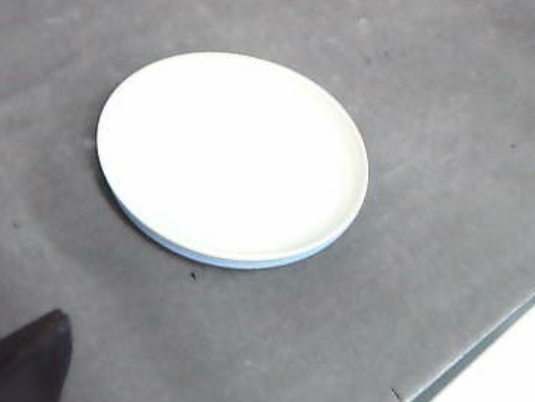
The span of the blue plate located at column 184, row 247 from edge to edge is 20.8 centimeters.
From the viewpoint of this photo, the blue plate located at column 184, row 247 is 45.9 centimeters away.
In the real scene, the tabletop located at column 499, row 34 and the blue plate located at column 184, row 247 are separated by 42.0 centimeters, point to point.
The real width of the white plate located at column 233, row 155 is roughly 20.8 centimeters.
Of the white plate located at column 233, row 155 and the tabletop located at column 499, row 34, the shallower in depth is the white plate.
